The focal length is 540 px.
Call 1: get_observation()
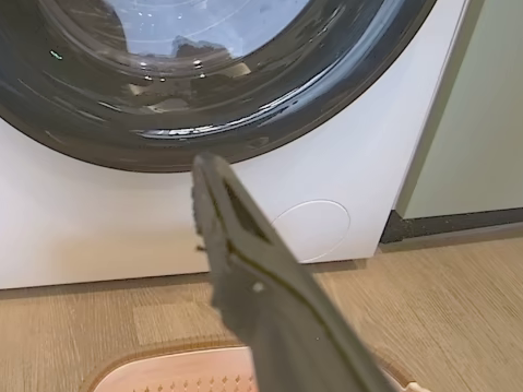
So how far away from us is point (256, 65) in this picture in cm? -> Looks like 55.2 cm.
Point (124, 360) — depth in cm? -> Looks like 49.7 cm.
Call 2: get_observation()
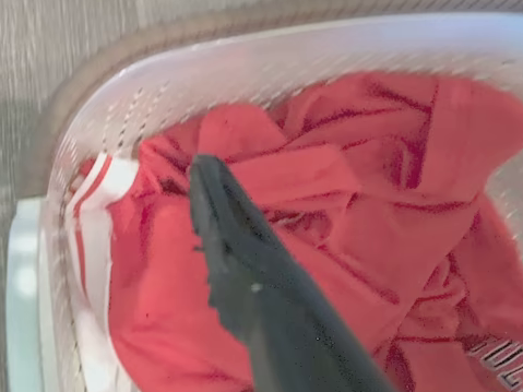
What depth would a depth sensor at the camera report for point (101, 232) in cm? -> I'd say 26.9 cm.
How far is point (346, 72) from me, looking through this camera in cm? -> 29.5 cm from the camera.
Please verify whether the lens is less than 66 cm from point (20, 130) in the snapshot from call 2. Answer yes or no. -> Yes
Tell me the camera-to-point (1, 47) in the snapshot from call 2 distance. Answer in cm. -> 30.5 cm from the camera.
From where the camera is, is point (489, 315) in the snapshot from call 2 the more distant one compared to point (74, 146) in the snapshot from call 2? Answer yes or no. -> Yes
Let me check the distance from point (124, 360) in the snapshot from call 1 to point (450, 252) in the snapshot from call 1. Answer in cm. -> I get 58.8 cm.
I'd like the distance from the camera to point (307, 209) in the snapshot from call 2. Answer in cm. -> Maybe 29.8 cm.
